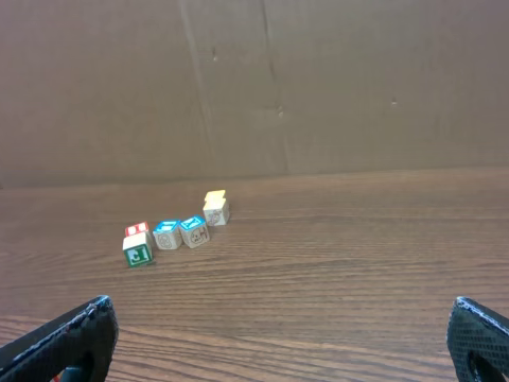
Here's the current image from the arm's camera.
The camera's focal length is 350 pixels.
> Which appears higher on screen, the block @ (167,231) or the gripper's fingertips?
the block @ (167,231)
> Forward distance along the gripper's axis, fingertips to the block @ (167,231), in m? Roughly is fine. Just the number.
0.33
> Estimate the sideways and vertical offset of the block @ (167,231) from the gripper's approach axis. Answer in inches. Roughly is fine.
6 left, 7 down
